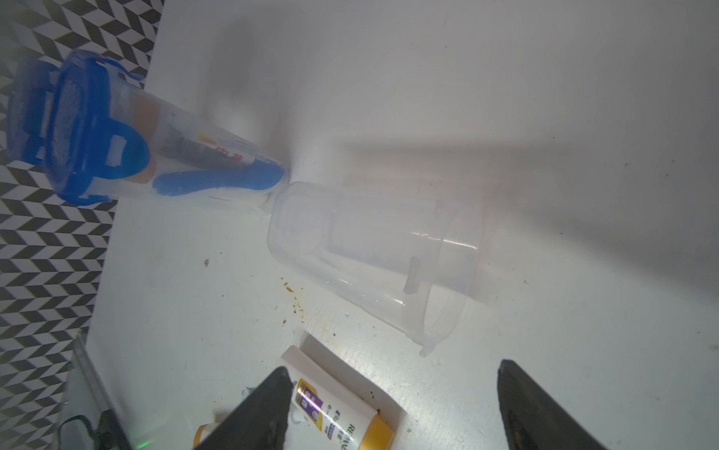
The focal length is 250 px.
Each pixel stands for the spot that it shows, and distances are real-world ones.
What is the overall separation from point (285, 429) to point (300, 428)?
0.598 ft

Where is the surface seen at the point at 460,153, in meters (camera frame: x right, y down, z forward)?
(0.062, -0.058, 0.192)

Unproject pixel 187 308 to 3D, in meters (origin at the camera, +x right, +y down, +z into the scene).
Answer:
(-0.263, 0.093, 0.341)

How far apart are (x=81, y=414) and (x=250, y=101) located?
591 millimetres

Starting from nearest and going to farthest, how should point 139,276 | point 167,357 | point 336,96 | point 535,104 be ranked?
point 535,104 < point 336,96 < point 167,357 < point 139,276

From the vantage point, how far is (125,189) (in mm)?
167

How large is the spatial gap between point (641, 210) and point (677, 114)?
0.05 m

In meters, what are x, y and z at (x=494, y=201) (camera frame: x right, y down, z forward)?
(0.082, -0.022, 0.180)

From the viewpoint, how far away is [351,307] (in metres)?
0.23

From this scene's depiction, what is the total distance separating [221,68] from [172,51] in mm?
164

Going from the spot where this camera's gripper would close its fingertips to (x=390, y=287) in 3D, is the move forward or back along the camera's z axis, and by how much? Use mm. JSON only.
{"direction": "forward", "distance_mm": 114}

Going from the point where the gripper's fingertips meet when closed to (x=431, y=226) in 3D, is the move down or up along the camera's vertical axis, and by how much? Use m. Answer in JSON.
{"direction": "up", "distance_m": 0.057}

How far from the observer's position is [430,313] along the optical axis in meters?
0.19

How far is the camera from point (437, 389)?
187 mm

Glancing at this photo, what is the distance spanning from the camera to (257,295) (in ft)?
0.92

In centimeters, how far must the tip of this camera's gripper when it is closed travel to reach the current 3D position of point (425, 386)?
11.6

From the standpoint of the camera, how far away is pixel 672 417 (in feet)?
0.43

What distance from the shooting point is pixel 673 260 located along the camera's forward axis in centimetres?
13.7

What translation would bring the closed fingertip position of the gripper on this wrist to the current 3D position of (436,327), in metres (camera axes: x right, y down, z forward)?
(0.042, 0.014, 0.095)

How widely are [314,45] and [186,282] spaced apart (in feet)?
1.08

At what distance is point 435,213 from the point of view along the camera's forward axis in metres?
0.20

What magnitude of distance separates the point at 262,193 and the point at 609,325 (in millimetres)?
289

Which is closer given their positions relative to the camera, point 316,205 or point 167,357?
point 316,205

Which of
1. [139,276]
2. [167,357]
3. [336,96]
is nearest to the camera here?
[336,96]

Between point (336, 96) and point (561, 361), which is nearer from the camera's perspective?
point (561, 361)

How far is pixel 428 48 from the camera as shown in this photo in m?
0.21
